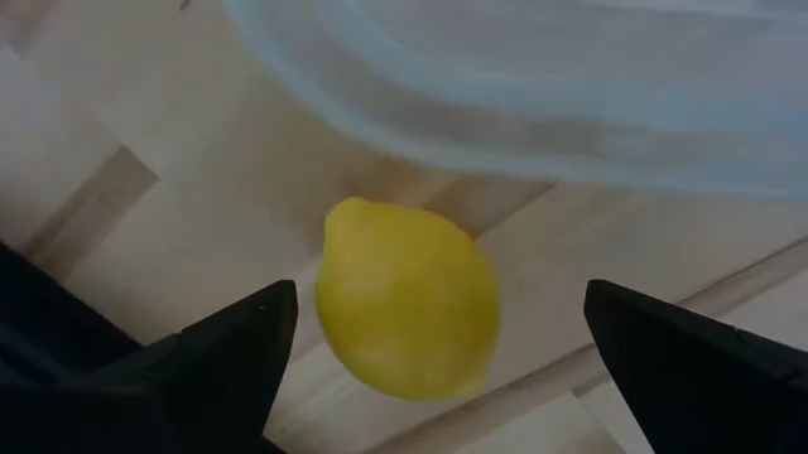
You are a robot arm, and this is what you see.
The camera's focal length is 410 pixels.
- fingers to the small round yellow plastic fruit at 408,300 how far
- 1.3 centimeters
